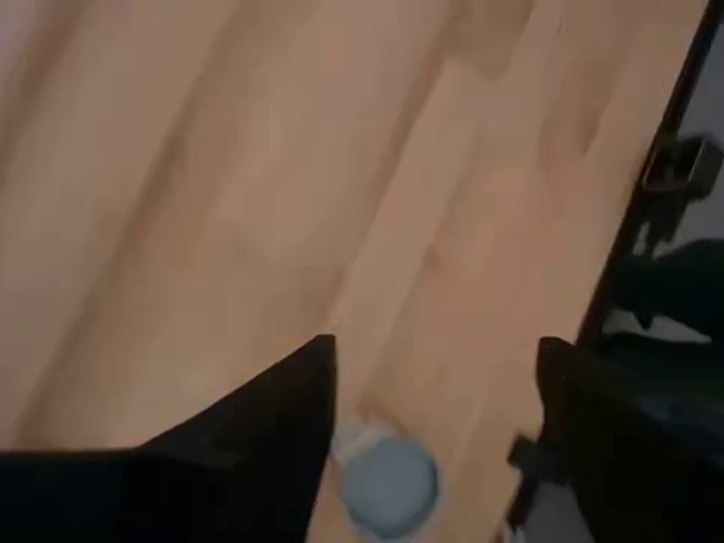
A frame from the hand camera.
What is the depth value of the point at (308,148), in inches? 13.4 inches, roughly.
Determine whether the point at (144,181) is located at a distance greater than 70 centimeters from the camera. No.
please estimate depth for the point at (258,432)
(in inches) Around 2.5 inches.
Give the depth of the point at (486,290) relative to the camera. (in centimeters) I'd say 37.8 centimeters.
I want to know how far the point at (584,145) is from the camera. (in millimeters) It's roughly 394 millimeters from the lens.
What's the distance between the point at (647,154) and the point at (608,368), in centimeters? I'd say 40.1 centimeters.
